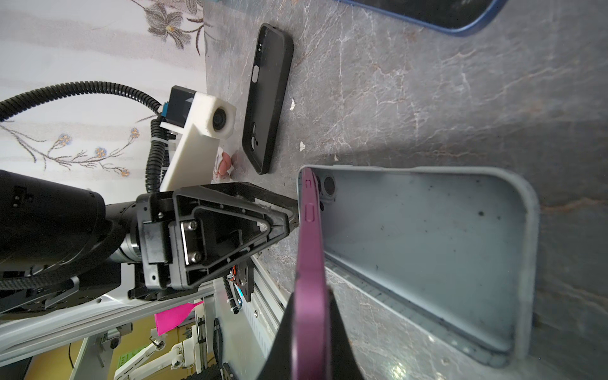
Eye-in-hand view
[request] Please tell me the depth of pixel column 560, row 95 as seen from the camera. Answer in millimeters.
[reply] 70
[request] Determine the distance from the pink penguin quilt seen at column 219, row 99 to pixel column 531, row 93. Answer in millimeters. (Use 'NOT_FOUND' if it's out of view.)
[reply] NOT_FOUND
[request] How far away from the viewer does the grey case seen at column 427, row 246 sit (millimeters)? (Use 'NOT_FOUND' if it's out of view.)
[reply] 108
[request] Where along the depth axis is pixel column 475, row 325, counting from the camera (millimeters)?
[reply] 93
